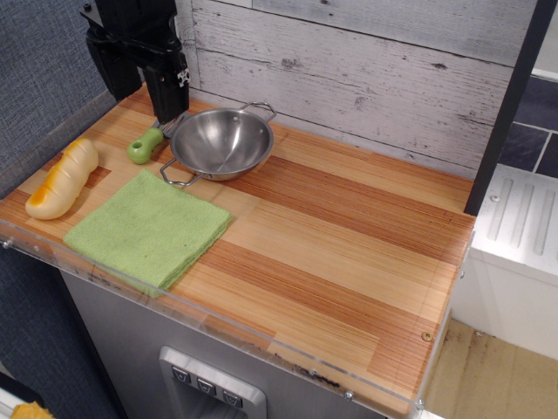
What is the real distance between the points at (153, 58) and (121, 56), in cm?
3.4
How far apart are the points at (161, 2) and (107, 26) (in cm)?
4.1
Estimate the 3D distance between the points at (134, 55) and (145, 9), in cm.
3.5
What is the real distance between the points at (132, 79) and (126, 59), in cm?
3.9
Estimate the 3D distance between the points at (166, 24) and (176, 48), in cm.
3.5
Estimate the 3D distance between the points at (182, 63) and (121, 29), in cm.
4.5
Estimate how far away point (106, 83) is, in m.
0.42
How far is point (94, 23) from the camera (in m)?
0.38
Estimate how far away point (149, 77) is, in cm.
36.4
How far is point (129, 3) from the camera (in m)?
0.35
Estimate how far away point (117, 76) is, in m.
0.41
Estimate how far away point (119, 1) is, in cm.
34.0
